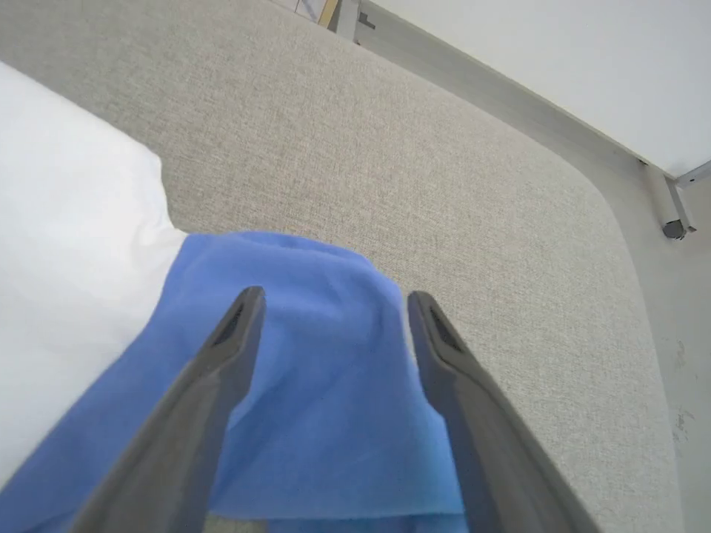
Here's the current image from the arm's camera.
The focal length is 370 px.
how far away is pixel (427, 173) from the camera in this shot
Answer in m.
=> Somewhere near 0.237 meters.
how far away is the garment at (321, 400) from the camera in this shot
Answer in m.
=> Somewhere near 0.106 meters.
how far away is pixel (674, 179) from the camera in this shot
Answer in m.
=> Somewhere near 1.199 meters.
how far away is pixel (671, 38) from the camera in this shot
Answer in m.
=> Somewhere near 0.848 meters.
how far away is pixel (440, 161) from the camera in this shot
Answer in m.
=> Somewhere near 0.249 meters.
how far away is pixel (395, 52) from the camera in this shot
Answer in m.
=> Somewhere near 0.936 meters.
